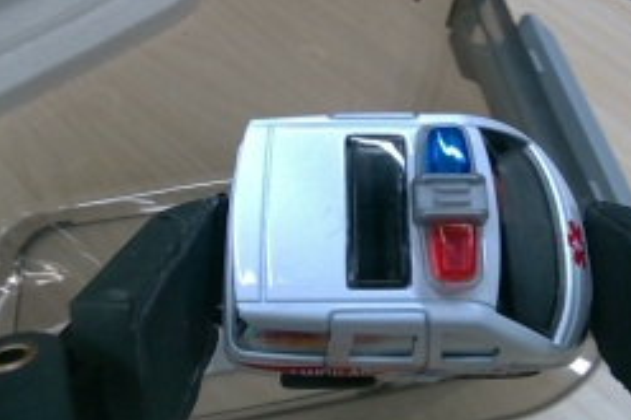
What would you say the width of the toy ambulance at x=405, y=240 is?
Probably around 5.6 centimeters.
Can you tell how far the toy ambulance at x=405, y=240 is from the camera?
About 8.3 centimeters from the camera.
